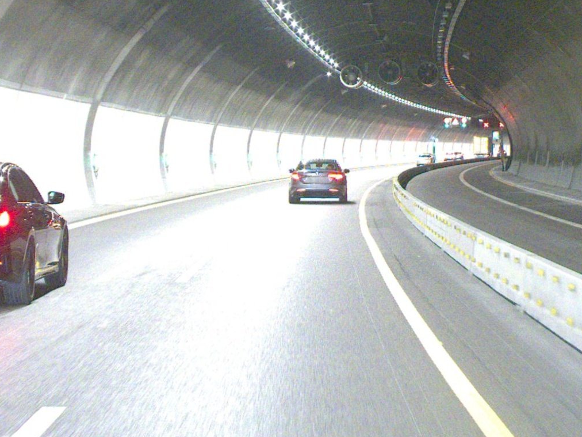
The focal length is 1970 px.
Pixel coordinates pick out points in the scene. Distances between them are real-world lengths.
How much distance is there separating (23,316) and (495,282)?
7248mm

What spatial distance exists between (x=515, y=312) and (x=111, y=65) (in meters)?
36.9

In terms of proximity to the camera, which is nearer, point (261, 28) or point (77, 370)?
point (77, 370)

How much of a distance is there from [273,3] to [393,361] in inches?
2365

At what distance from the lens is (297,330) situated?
17.4m

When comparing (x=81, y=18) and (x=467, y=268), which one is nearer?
(x=467, y=268)

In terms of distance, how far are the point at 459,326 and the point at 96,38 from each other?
33443 millimetres

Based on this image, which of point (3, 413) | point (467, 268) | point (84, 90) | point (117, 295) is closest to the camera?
point (3, 413)

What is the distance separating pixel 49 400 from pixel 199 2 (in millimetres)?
47987

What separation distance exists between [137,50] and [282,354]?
140ft

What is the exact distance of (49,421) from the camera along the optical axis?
1134 cm

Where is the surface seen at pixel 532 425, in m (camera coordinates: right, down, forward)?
(1.39, 1.18, 11.31)

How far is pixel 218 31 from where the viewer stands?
70.3 metres

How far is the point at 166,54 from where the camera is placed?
64.1m

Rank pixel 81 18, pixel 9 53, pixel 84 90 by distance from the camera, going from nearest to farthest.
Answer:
pixel 9 53 → pixel 81 18 → pixel 84 90

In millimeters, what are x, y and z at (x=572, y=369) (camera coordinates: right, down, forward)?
(2033, 1080, 14242)

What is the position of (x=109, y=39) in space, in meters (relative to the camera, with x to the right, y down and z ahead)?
(-4.77, -4.68, 51.81)

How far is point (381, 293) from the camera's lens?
21698 millimetres

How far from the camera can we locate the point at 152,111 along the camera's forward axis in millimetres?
68677

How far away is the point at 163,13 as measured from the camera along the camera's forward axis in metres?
56.2

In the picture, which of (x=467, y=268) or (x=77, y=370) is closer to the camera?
(x=77, y=370)

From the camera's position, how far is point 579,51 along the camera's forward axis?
6937 cm

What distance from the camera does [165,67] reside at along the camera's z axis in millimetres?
65944
